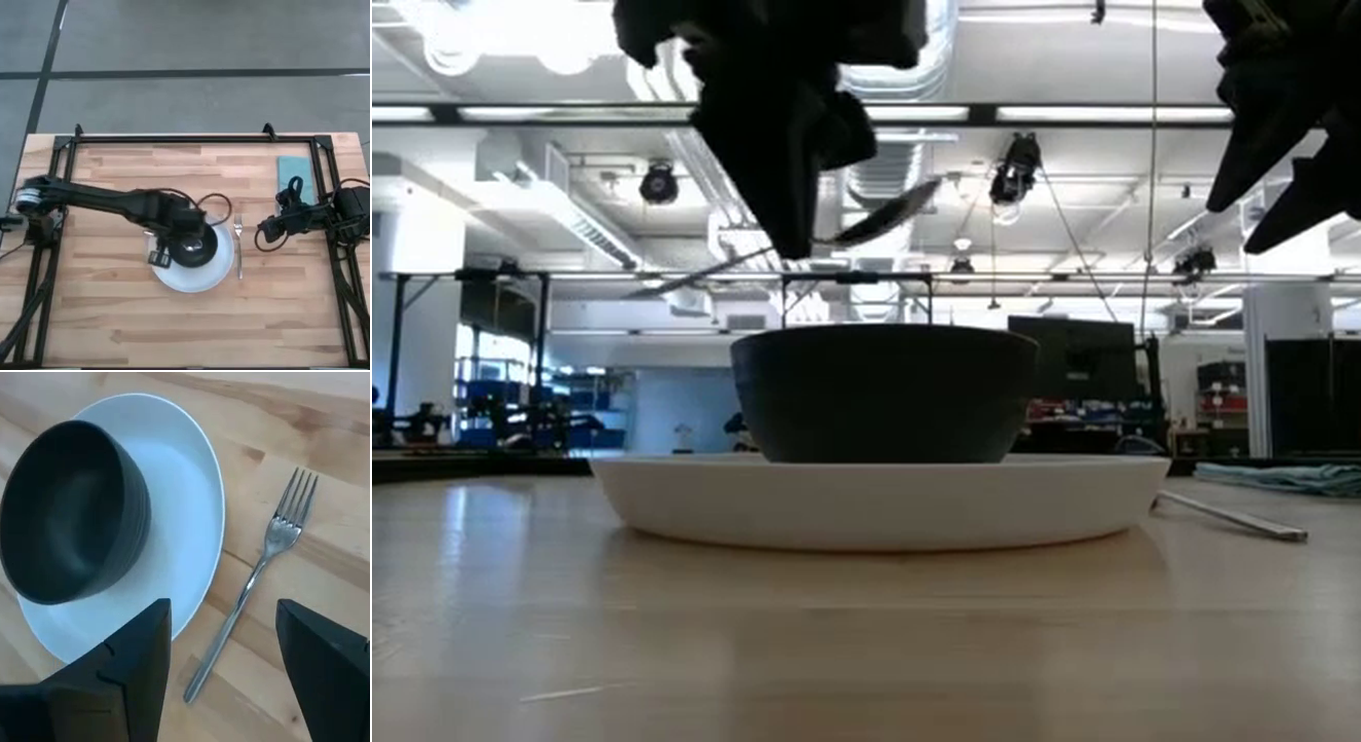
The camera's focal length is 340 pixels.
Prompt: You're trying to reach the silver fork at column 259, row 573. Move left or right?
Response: Right.

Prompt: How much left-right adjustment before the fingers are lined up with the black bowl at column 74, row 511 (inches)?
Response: Left by 5.3 inches.

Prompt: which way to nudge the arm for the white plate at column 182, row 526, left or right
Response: Left.

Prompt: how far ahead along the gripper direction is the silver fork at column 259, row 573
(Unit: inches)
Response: Approx. 5.9 inches.

